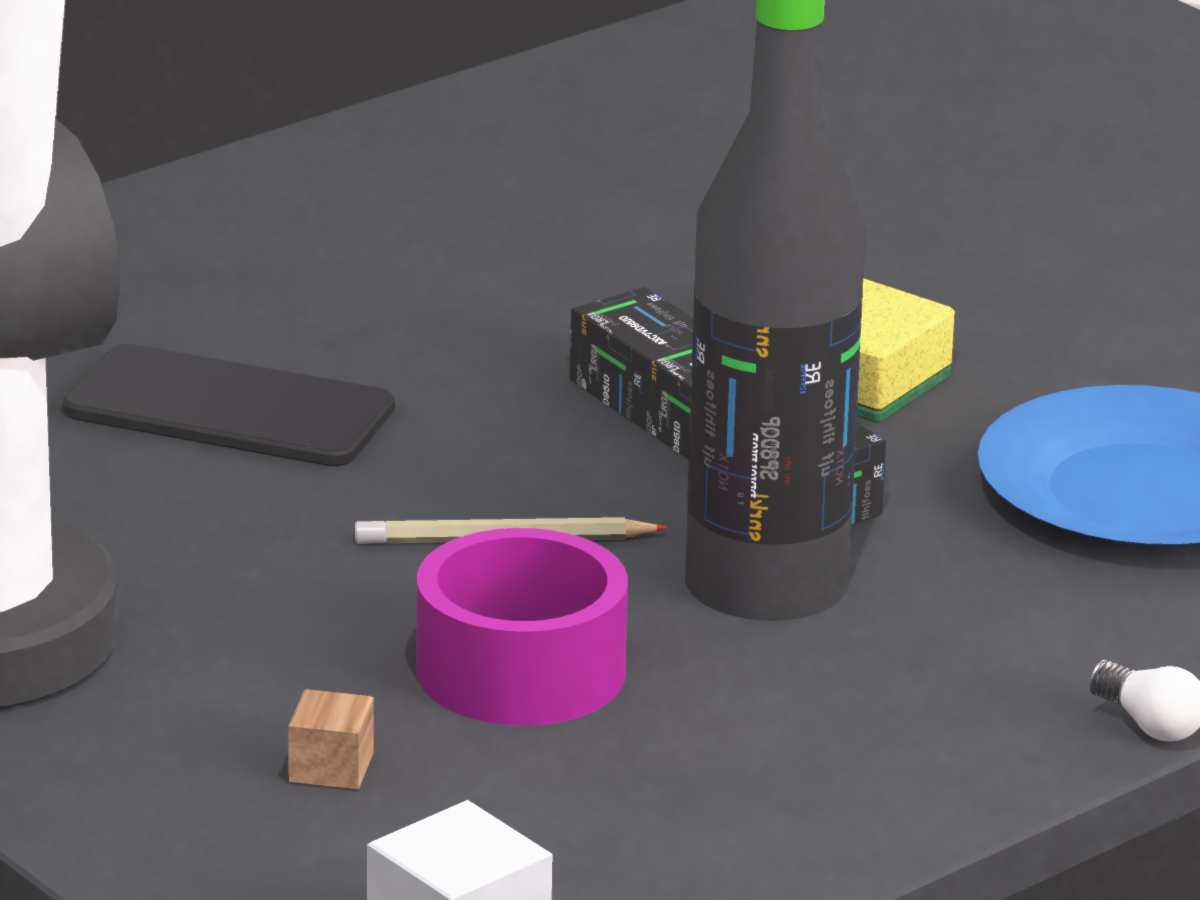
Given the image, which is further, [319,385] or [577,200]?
[577,200]

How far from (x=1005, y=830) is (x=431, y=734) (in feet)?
0.85

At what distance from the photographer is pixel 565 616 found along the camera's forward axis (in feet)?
7.49

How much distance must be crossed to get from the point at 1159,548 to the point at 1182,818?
0.97 metres

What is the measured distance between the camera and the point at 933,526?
2.46m

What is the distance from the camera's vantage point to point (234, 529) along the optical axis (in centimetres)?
244.7

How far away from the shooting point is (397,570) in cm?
241.5

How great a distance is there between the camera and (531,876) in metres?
2.10

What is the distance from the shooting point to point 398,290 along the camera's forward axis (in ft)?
8.77

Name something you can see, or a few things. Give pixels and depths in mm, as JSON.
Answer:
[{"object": "pencil", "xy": [467, 527], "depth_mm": 2434}]

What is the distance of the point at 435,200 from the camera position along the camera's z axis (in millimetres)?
2771

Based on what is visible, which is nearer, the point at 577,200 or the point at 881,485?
the point at 881,485

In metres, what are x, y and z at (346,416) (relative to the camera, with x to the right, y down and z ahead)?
(-0.123, -0.016, 2.532)

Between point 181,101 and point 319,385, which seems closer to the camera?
point 319,385

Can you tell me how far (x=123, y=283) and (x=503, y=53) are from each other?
5.965 ft

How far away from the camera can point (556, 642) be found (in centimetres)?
227.7

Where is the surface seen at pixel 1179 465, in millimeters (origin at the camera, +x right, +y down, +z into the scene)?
(280, 7, 2514)

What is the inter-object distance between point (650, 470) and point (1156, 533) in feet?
0.81
